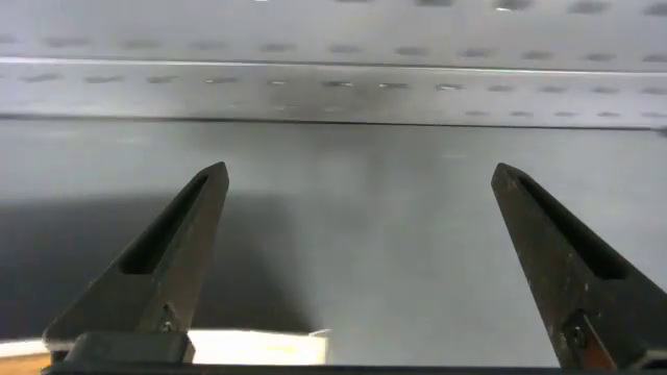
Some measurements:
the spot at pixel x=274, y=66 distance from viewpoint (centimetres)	13.6
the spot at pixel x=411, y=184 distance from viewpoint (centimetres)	18.5
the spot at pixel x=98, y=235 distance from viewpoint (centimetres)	17.1
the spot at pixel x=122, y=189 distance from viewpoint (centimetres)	17.5
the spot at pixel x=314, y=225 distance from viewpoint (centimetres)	17.8
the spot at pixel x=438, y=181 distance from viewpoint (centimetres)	18.6
